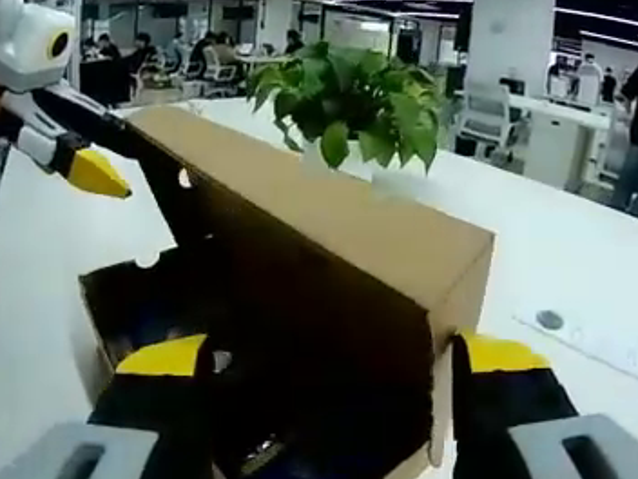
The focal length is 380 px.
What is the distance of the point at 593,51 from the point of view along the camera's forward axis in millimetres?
4466

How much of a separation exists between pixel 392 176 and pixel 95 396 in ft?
2.496

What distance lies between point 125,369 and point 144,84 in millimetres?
6031

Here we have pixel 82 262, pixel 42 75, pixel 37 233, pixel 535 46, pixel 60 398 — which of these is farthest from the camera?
pixel 535 46

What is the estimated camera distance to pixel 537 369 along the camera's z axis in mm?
81

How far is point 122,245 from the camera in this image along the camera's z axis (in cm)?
52.8

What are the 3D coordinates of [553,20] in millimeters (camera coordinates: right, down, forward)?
(3646, -3191, 4330)

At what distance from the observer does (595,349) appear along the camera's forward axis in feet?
1.207

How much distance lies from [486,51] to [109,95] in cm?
493.3

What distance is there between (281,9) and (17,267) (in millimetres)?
6036

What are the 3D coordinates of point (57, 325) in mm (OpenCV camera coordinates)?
(-299, 113, 359)

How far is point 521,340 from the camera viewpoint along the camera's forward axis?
0.399 metres

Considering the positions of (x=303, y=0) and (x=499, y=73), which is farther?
(x=303, y=0)

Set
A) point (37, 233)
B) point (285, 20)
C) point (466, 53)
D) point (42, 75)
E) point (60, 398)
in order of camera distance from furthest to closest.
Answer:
point (285, 20) → point (466, 53) → point (37, 233) → point (60, 398) → point (42, 75)

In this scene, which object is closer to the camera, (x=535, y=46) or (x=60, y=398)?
(x=60, y=398)

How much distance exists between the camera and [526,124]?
293.1 cm

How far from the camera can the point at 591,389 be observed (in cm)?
31.5

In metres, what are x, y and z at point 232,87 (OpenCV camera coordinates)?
(-1.253, -2.132, 5.061)

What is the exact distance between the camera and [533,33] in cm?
415.0

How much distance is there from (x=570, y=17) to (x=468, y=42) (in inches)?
78.42

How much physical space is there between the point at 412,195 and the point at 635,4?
20.654 ft

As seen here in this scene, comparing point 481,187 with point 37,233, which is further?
point 481,187

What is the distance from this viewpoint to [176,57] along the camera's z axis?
5518 millimetres
